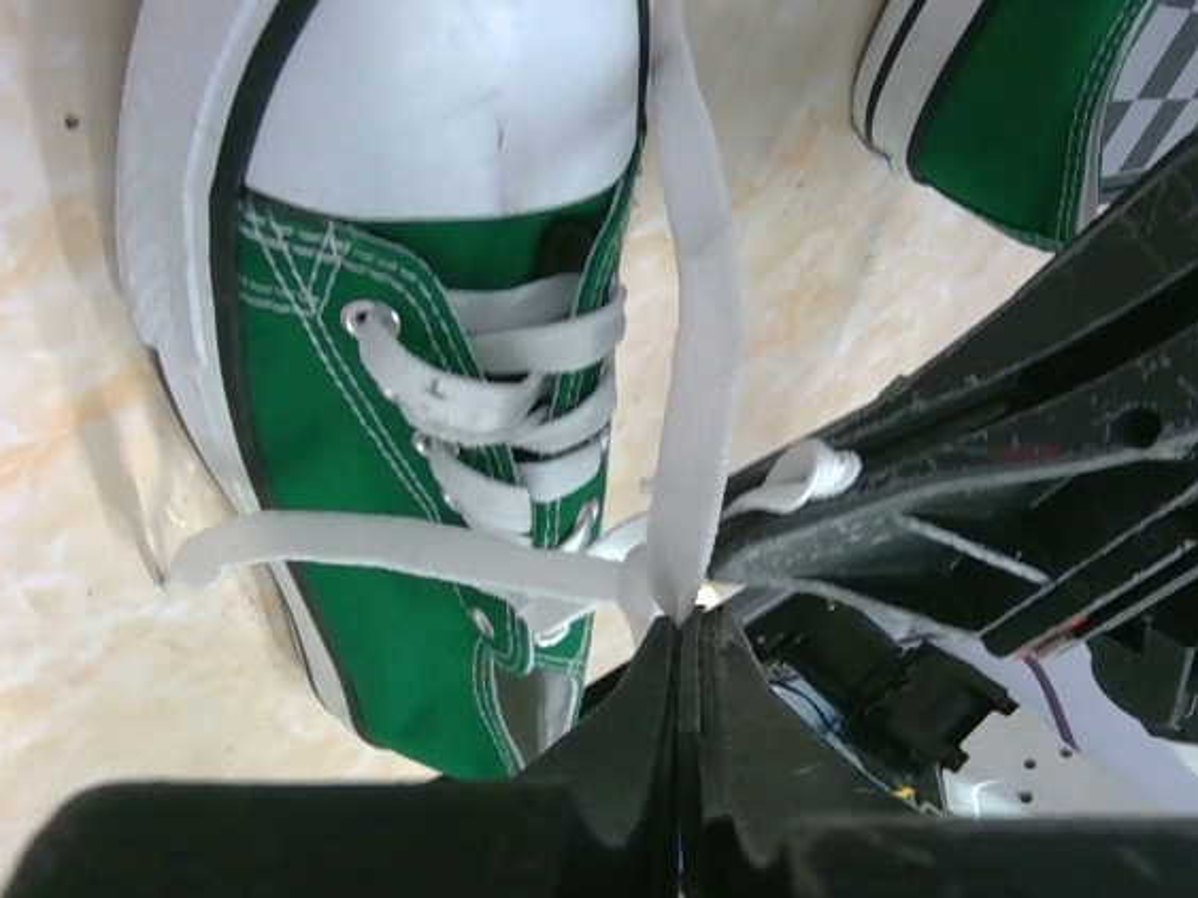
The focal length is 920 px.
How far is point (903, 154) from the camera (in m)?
0.273
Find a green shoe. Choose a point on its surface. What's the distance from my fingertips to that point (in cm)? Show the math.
Where the fingertips would meet: at (695, 631), depth ≈ 14.9 cm
Green shoe: at (377, 150), depth ≈ 13.3 cm
Forward = object depth - fingertip depth = 13.3 - 14.9 = -1.6 cm
Right of the fingertips ≈ -4.6 cm
Down from the fingertips ≈ -7.2 cm
Distance = √(forward² + right² + down²) = √((-1.6)² + (-4.6)² + (-7.2)²) = 8.7 cm
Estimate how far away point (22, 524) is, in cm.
17.9
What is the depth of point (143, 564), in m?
0.207
